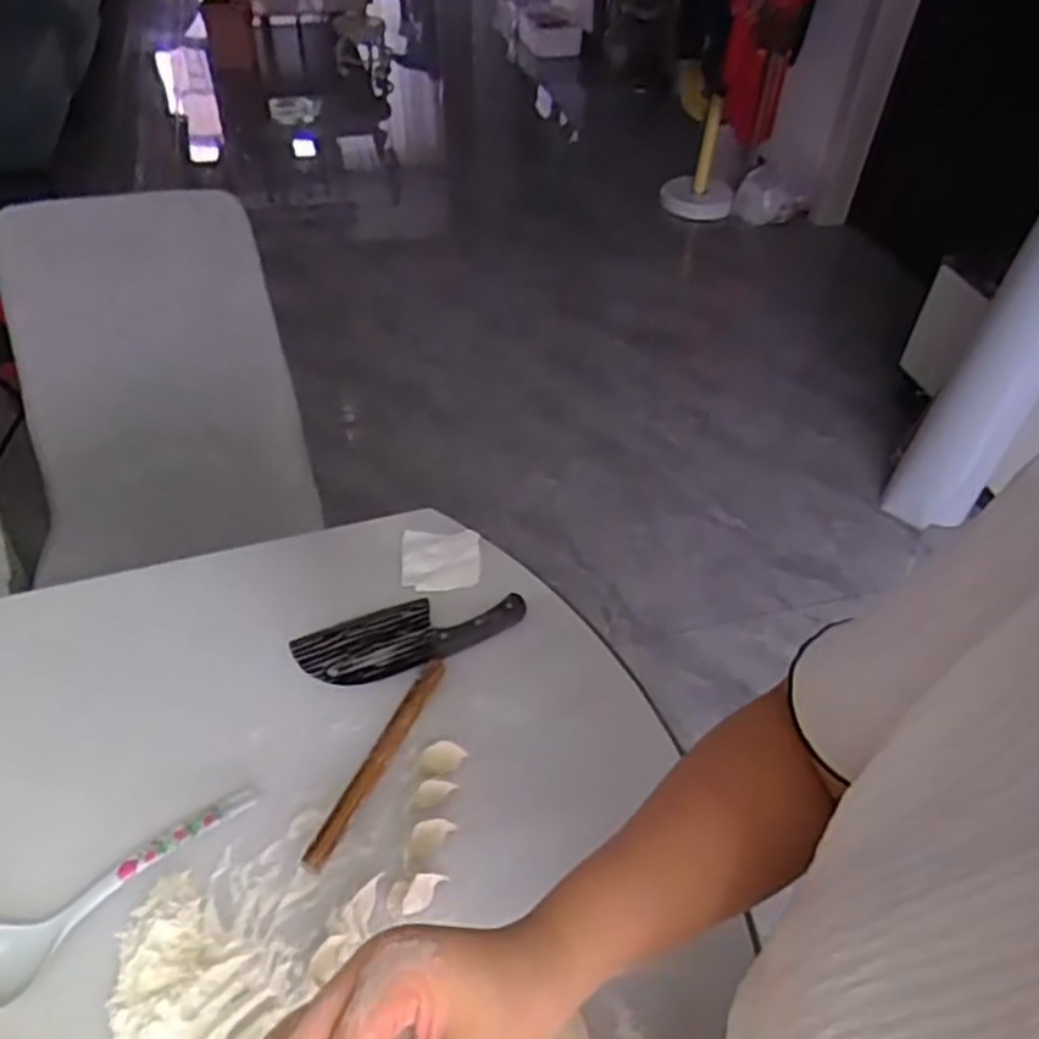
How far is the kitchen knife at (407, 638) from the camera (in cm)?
88.9
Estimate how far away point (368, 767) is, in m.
0.775
